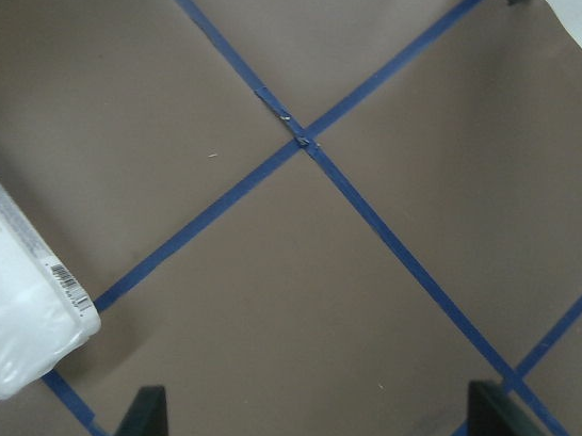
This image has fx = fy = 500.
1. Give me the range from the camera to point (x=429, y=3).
39.4cm.
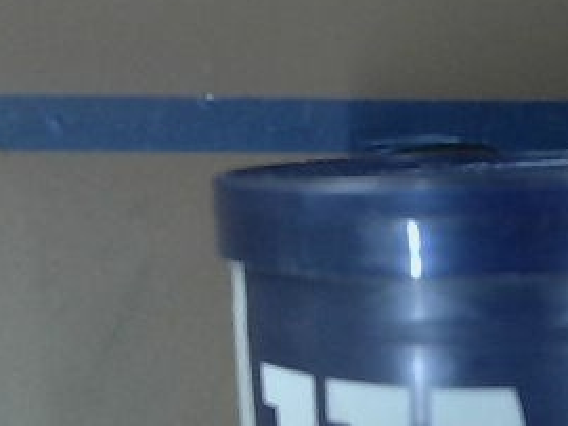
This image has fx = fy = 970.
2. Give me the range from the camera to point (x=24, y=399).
18.7cm.
